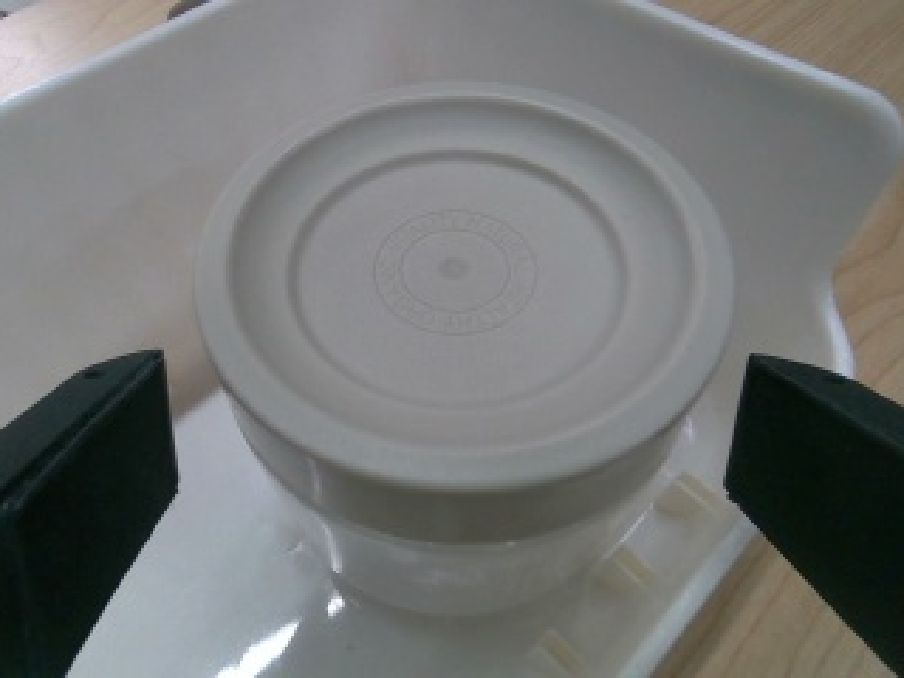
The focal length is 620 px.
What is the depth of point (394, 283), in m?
0.094
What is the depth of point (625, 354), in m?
0.083
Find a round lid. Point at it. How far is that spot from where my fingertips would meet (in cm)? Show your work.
Where the fingertips would meet: at (450, 380), depth ~ 11.4 cm
Round lid: at (467, 289), depth ~ 9.3 cm
Ahead = object depth - fingertip depth = 9.3 - 11.4 = -2.1 cm
Right of the fingertips ~ 0.1 cm
Down from the fingertips ~ -1.5 cm
Total distance = sqrt(ahead**2 + right**2 + down**2) = sqrt((-2.1)**2 + 0.1**2 + (-1.5)**2) = 2.6 cm
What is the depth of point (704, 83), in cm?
12.1
